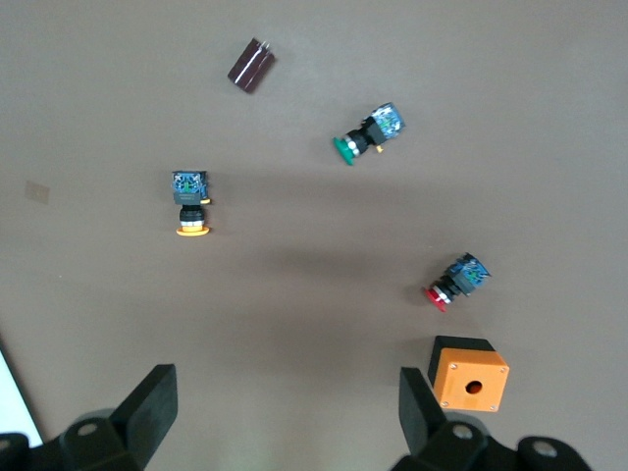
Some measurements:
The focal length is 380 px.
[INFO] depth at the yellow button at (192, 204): 45.4cm
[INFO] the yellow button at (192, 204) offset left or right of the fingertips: Left by 13.4cm
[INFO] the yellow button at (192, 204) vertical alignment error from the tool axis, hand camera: Up by 6.4cm
